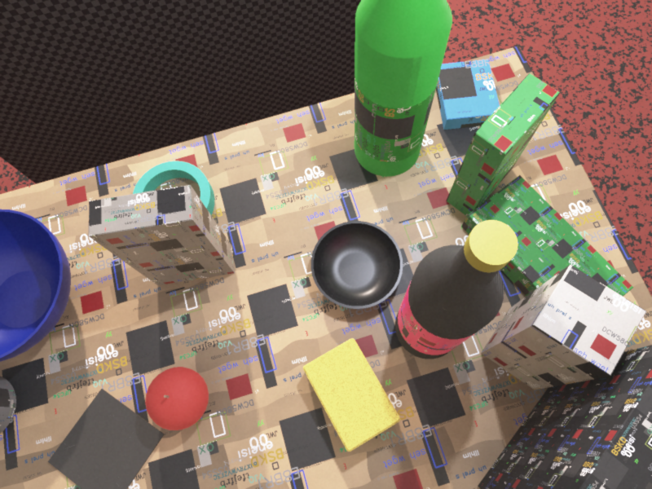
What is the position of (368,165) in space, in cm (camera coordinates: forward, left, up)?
(66.3, -5.5, 10.2)

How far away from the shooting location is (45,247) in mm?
638

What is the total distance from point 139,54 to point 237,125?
29.8cm

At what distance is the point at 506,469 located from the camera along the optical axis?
0.51 metres

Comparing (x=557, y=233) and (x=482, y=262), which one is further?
(x=557, y=233)

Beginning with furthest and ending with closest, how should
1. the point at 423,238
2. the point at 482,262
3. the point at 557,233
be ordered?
the point at 423,238
the point at 557,233
the point at 482,262

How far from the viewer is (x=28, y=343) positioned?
0.55m

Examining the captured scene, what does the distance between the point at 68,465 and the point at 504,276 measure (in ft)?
1.80

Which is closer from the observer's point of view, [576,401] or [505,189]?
[576,401]

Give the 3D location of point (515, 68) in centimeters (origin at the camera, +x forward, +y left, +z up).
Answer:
(72.0, -26.5, 24.7)

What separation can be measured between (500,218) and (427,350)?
7.35 inches

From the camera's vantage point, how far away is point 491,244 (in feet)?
1.06

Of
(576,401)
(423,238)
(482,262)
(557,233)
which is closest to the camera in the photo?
(482,262)

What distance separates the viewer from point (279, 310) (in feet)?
2.04

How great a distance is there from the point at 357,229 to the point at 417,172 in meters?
0.12

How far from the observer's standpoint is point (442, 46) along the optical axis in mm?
466

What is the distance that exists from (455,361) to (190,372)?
299 mm

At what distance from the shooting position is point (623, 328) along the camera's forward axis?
0.42 meters

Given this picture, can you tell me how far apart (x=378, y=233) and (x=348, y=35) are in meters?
0.52

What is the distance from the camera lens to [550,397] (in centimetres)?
54.5

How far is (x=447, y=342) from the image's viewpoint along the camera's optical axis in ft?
1.55

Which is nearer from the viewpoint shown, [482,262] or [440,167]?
[482,262]

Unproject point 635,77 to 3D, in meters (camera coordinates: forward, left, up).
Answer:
(1.475, -0.887, 0.480)
